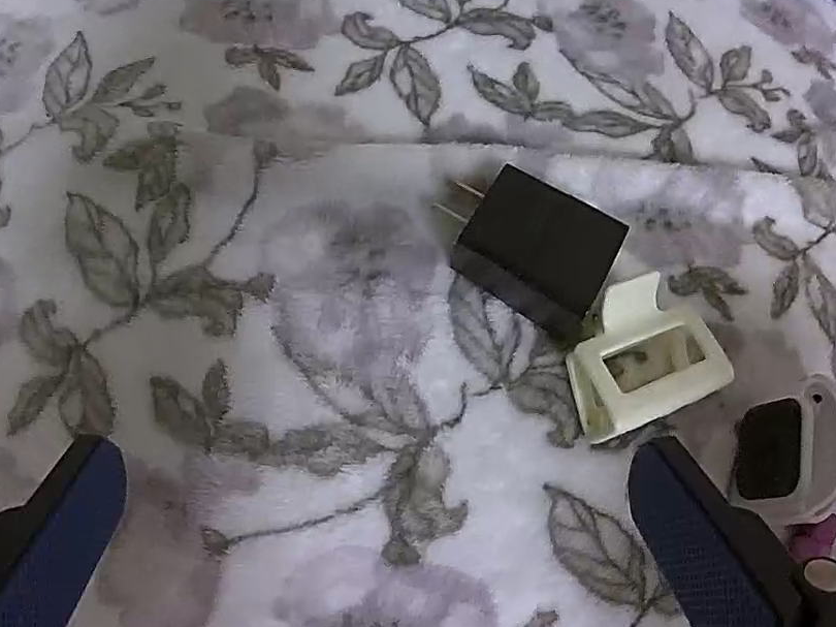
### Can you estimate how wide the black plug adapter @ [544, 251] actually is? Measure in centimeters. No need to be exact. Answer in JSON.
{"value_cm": 5}

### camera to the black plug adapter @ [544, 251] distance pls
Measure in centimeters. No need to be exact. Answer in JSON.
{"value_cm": 21}

